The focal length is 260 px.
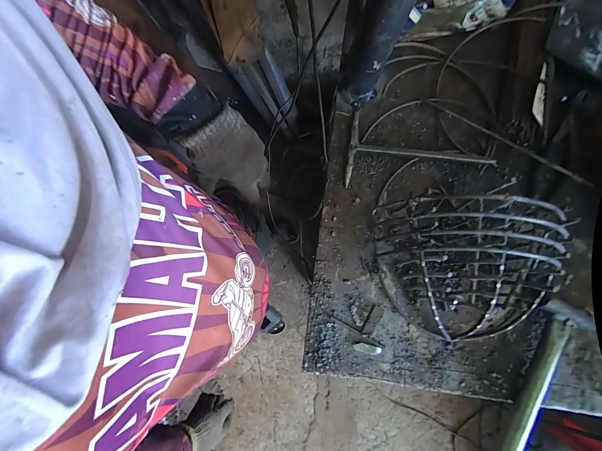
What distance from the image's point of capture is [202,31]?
0.97 m

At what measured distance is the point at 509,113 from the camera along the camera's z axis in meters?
0.40

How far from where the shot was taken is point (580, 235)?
1.312 ft

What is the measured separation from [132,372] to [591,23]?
30.32 inches

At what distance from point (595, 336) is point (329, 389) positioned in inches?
41.92

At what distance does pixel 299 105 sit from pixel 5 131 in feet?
3.96

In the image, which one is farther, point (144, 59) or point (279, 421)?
point (279, 421)

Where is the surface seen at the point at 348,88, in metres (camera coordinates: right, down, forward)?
(0.072, -0.210, 0.398)

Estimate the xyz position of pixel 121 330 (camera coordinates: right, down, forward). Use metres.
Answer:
(-0.132, 0.077, 0.191)

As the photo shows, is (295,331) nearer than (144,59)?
No

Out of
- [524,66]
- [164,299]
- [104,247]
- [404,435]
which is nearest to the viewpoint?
[104,247]

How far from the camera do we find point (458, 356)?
1.211 feet

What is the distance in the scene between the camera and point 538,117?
1.263 ft

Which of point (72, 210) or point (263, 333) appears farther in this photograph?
point (263, 333)

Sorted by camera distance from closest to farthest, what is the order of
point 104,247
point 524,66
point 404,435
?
1. point 104,247
2. point 524,66
3. point 404,435

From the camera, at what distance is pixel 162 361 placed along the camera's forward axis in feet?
0.76

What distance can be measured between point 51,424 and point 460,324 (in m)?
0.43

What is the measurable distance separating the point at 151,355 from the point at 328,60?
3.834 feet

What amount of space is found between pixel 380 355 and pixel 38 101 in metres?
0.42

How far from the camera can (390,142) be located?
1.381 ft

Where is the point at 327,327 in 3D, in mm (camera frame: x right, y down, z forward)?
(38, 145, 370)

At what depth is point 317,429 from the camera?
3.801 feet

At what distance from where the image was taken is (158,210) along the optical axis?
213mm
